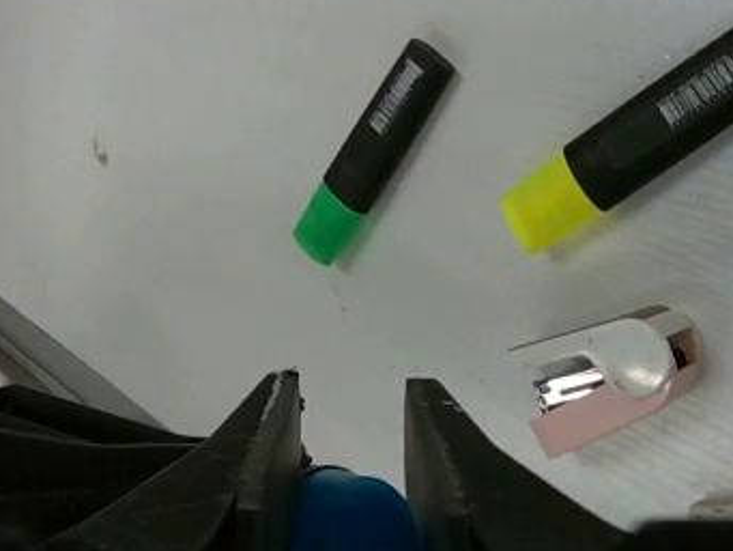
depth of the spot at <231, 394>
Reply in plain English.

It's about 45.3 cm away.

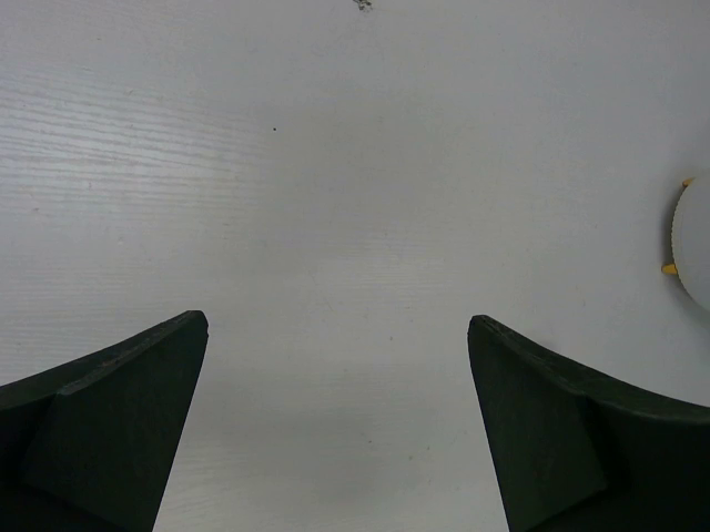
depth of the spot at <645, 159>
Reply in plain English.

It's about 39.7 cm away.

